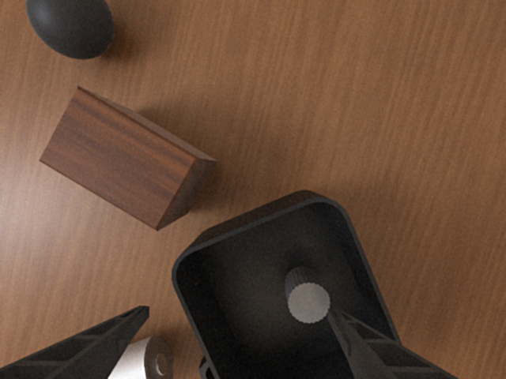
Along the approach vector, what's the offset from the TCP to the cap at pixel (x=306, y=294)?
6 mm.
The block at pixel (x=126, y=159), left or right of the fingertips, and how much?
Left: 47 mm.
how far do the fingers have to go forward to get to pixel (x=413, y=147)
31 mm.
